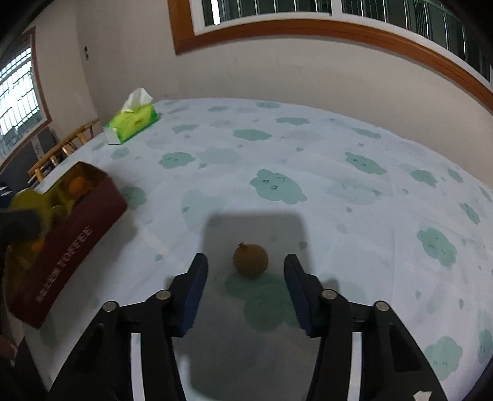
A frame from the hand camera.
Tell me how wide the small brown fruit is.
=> About 25 millimetres.
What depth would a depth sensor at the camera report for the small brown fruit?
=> About 127 millimetres.
